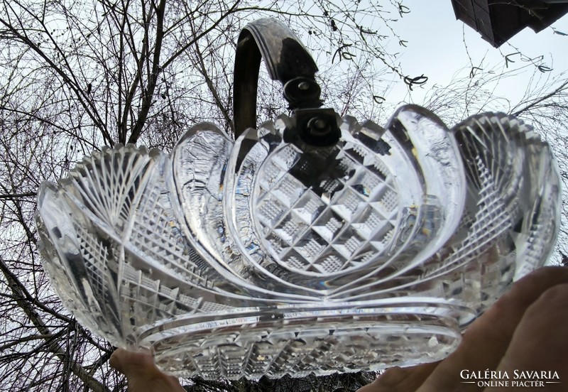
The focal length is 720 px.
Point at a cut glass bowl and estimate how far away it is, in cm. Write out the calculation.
Position in the image: (299, 241)
Edge pixels: (47, 269), (559, 216)
Size in the image = sqrt((559 - 47)^2 + (269 - 216)^2) = 515 px
Actual size: about 21.8 cm
Depth = focal length * actual size / size in the image = 720 * 21.8 / 515 = 30.5 cm
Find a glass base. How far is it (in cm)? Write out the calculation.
Position in the image: (306, 339)
Edge pixels: (153, 350), (473, 316)
Size in the image = sqrt((473 - 153)^2 + (350 - 316)^2) = 322 px
Actual size: about 14.1 cm
Depth = focal length * actual size / size in the image = 720 * 14.1 / 322 = 31.5 cm
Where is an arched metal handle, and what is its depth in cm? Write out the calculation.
Position in the image: (278, 68)
Edge pixels: (254, 126), (282, 24)
Size in the image = sqrt((282 - 254)^2 + (126 - 24)^2) = 106 px
Actual size: about 4.6 cm
Depth = focal length * actual size / size in the image = 720 * 4.6 / 106 = 31.2 cm
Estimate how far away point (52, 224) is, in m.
0.307
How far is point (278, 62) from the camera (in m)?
0.302
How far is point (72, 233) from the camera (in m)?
0.305
